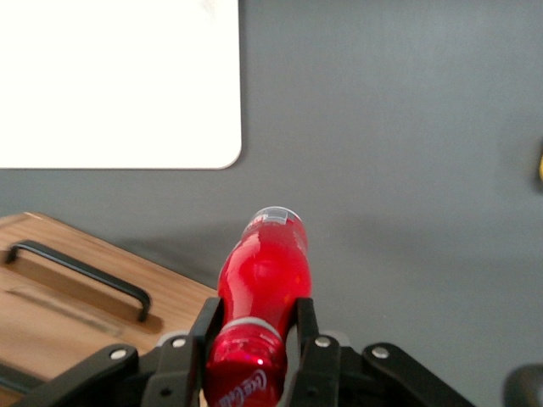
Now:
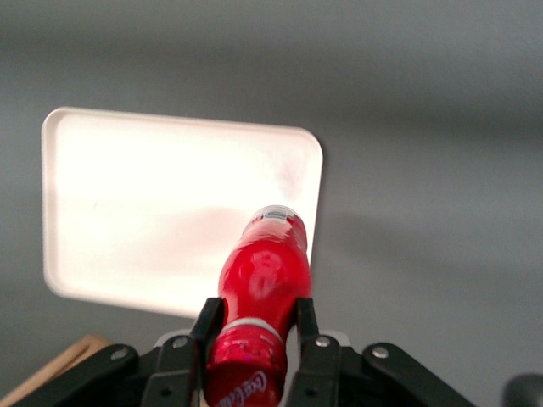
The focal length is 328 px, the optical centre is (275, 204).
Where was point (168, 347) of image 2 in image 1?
on the gripper
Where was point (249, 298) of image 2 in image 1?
moved
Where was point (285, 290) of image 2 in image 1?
moved
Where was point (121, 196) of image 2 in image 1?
[43, 52]
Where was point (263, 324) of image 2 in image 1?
moved
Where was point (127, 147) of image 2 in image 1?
out of view
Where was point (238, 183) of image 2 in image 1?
[160, 23]
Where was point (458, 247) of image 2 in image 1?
[380, 63]
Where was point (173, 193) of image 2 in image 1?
[96, 42]
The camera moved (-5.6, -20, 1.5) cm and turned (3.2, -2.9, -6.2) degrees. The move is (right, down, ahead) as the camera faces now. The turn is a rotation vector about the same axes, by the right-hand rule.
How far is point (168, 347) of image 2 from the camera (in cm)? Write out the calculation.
Same point in image 1: it moves with the camera, so can't triangulate
Depth by eye ≈ 10.6 cm
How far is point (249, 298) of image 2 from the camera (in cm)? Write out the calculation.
Same point in image 1: it moved, so can't triangulate
Depth by eye ≈ 14.0 cm
